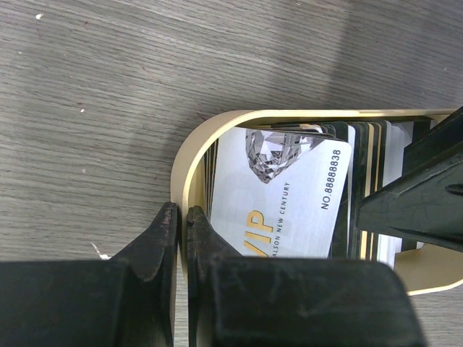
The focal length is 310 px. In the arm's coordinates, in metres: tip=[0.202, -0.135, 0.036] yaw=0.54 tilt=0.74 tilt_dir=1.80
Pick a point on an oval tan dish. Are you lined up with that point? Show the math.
Oval tan dish: at (434, 269)
Where the gripper would land, going straight down: (169, 200)
Offset right in the picture ≈ 0.153 m
Offset up in the picture ≈ -0.044 m
Picture right, in the arm's axes = (cos(yaw), sin(yaw)) = (cos(0.54), sin(0.54)) = (0.858, 0.514)
Picture up, in the arm's axes = (-sin(yaw), cos(yaw)) = (-0.514, 0.858)
Move = offset right × picture right + offset up × picture up = 0.153 × (0.858, 0.514) + (-0.044) × (-0.514, 0.858) = (0.154, 0.041) m
Target = tip + move = (0.202, -0.135) + (0.154, 0.041) = (0.356, -0.094) m
Length of the move = √(0.154² + 0.041²) = 0.159 m
Lined up (within 0.02 m)? 0.159 ≥ 0.02, so no
